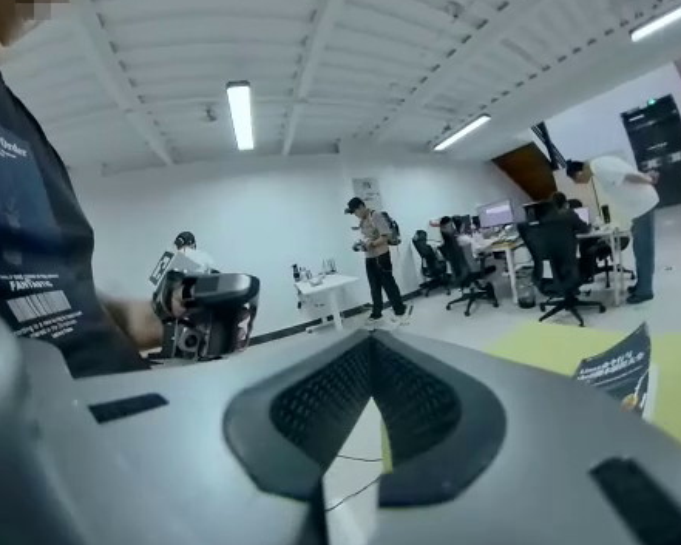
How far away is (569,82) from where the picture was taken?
5.497ft

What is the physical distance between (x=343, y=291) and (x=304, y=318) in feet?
2.388

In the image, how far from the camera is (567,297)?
165.1 centimetres

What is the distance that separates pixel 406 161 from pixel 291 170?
7.259ft

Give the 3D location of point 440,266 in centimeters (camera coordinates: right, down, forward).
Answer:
(161.7, -5.9, 358.4)

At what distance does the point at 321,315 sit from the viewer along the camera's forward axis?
3688 mm

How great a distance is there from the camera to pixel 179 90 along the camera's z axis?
66.68 inches

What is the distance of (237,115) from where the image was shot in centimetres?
179.8

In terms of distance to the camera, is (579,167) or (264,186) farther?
(264,186)

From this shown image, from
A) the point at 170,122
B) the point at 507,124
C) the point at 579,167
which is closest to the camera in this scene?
the point at 579,167

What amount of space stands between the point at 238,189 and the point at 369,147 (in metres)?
2.354

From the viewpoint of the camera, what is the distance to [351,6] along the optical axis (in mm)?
1070

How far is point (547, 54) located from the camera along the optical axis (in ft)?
4.496

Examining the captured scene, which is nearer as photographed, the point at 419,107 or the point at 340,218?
the point at 419,107

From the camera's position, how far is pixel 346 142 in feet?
11.791

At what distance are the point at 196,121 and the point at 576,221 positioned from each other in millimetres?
4223

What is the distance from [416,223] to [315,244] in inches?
73.98

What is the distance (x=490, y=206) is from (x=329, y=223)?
8.317ft

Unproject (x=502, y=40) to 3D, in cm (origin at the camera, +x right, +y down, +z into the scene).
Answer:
(169.2, -237.3, 131.5)

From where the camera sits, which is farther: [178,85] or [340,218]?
[340,218]

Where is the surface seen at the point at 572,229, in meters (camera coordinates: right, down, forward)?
(1.923, -0.256, 1.381)

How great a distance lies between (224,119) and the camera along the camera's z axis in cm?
238.7

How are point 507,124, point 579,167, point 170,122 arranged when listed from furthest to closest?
point 507,124 > point 170,122 > point 579,167
